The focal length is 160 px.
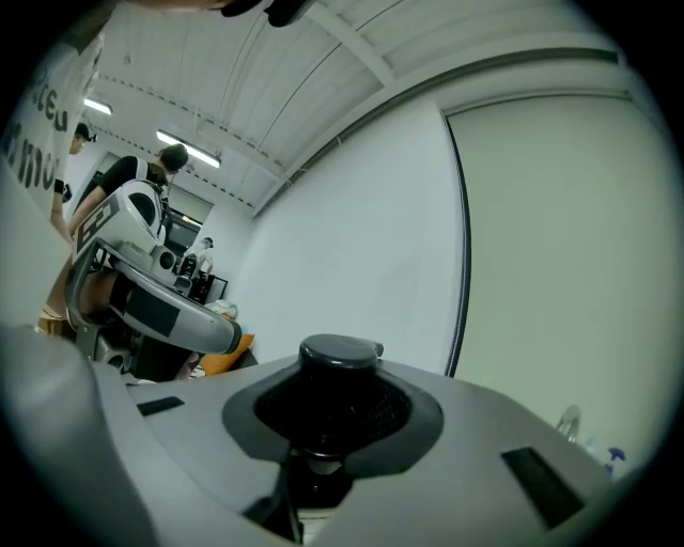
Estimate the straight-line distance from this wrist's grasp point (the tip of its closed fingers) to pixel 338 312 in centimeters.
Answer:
46.6

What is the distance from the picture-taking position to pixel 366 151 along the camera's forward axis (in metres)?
0.93

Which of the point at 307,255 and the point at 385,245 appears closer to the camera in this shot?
the point at 385,245

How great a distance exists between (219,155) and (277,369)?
3458 millimetres

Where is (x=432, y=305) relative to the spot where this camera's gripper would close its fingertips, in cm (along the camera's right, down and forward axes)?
(23.2, 1.8, 24.6)

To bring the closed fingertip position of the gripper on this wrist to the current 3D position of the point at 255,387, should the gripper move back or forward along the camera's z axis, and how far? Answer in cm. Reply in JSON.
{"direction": "back", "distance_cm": 4.6}

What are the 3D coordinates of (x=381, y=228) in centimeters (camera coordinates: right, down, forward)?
(15.6, -17.4, 56.9)

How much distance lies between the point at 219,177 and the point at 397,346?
4105 millimetres

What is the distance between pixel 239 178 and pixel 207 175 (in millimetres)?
924

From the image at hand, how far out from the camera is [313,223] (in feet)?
3.35

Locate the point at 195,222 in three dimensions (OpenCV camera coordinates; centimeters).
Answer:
(-330.1, -121.4, 288.5)

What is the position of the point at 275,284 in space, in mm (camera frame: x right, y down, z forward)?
(-453, 67, 1108)

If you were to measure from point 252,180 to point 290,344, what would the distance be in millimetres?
3138

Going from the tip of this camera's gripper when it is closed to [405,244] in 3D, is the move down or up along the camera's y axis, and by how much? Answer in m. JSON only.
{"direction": "up", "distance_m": 0.150}

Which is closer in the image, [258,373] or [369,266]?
[258,373]

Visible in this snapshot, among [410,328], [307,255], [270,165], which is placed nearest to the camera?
[410,328]

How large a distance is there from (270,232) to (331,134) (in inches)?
50.92

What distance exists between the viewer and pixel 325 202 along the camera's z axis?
1.03 meters

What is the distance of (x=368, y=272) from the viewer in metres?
0.54

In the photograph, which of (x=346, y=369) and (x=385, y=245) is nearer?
(x=346, y=369)

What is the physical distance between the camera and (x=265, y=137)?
1.62m

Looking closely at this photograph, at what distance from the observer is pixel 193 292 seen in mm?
2566

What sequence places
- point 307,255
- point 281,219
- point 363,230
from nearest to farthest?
point 363,230 < point 307,255 < point 281,219

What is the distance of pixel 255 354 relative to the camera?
0.94 meters

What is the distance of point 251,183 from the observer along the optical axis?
265.4 cm

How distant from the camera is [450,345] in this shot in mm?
387

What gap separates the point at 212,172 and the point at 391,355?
13.536 ft
